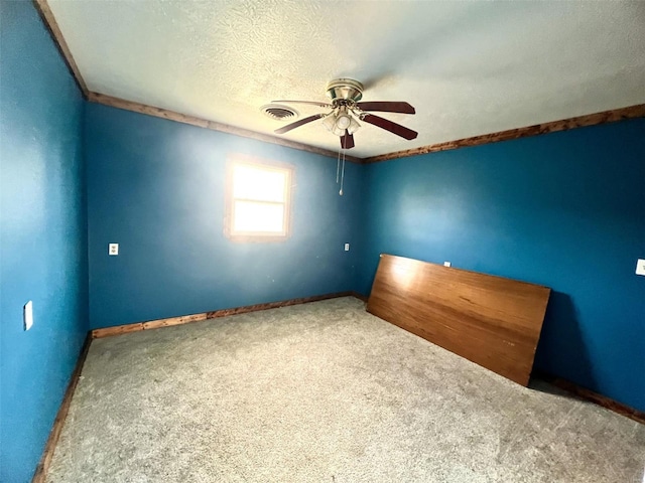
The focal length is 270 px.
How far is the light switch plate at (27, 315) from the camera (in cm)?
125.2
